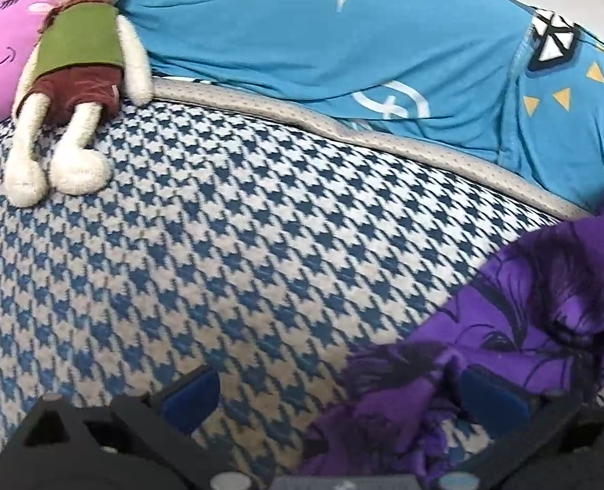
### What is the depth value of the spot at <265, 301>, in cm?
24.1 cm

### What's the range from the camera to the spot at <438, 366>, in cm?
16.9 cm

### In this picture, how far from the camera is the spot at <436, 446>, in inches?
6.4 in

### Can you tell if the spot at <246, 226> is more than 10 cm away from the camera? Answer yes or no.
Yes

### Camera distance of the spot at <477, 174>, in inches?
13.2 in

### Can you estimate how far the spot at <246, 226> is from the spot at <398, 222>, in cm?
11.5 cm

